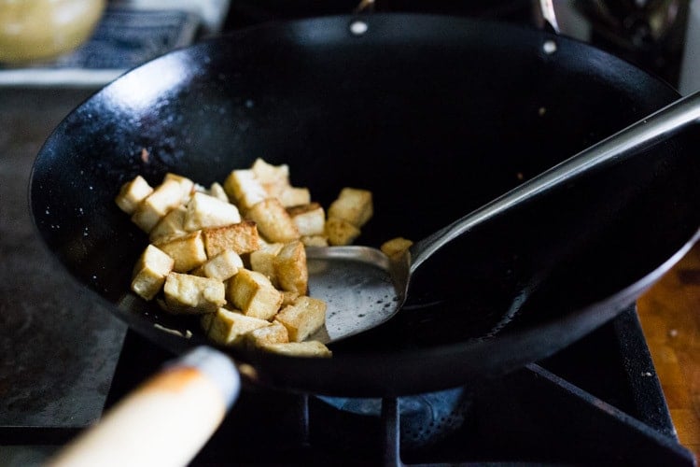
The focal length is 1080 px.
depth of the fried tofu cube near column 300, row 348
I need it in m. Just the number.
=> 0.447
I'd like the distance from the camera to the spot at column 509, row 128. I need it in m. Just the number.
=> 0.556
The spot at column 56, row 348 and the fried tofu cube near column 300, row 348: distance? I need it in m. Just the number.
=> 0.141
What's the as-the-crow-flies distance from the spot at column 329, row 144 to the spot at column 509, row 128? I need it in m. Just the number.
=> 0.095
